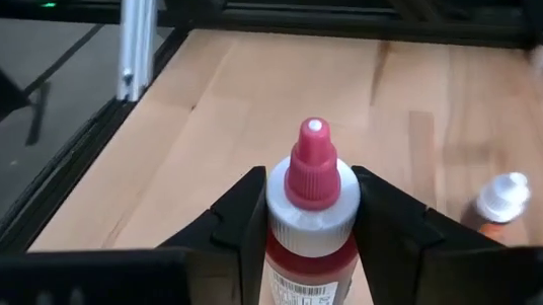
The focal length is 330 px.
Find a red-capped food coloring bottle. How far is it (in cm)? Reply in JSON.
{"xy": [313, 188], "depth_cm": 8.1}
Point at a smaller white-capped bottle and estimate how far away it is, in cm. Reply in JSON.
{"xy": [498, 207], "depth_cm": 14.7}
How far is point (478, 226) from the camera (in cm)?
16.5
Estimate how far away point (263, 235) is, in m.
0.089
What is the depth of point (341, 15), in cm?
30.8
